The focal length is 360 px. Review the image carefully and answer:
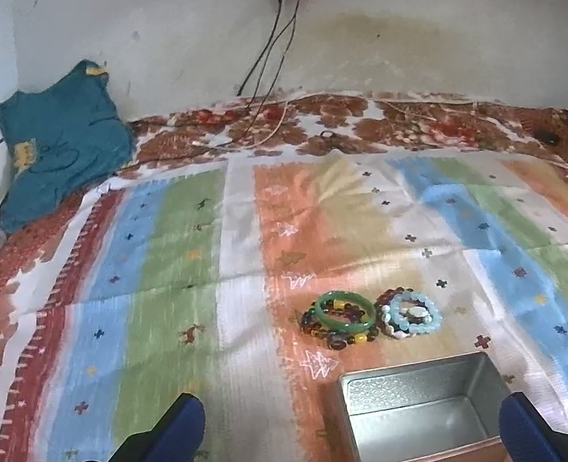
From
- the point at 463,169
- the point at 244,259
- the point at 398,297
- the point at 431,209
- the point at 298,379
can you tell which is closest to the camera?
the point at 298,379

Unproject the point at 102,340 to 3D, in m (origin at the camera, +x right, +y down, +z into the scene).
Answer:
(-0.238, 0.125, 0.405)

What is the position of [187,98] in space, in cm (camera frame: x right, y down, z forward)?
(-32.6, -43.7, 110.3)

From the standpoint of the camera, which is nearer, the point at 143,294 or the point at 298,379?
the point at 298,379

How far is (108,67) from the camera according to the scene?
1.018 m

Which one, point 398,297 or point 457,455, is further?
point 398,297

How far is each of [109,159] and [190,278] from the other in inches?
22.62

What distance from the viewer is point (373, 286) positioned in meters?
0.463

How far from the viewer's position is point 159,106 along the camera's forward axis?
1.107 meters

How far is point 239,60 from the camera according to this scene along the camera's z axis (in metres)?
1.054

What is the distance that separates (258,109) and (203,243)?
0.659m

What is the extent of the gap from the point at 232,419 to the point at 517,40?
4.653 ft

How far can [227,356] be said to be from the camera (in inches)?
14.56

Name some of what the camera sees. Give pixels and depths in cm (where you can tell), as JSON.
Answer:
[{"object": "floral bed", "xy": [405, 121], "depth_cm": 100.8}, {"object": "empty open metal tin", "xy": [420, 424], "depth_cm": 28.1}, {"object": "teal garment", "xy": [58, 145], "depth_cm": 84.2}, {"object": "light blue bead bracelet", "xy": [414, 315]}, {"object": "green bangle", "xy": [346, 312]}]

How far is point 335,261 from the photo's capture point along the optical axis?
50.5cm

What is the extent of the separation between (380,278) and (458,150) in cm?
61.9

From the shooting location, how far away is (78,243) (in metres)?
0.612

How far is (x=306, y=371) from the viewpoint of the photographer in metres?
0.350
